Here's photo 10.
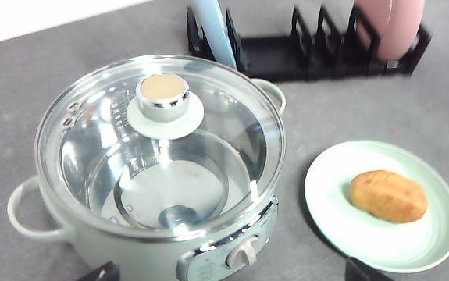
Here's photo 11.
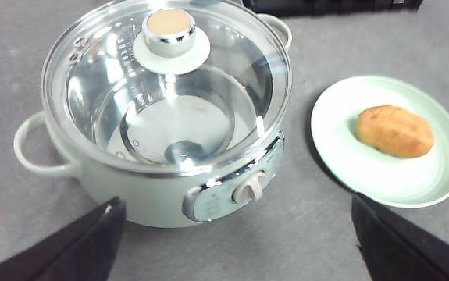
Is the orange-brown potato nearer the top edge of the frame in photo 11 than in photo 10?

Yes.

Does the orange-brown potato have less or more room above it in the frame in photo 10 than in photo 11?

More.

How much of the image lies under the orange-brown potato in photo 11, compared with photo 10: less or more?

More.

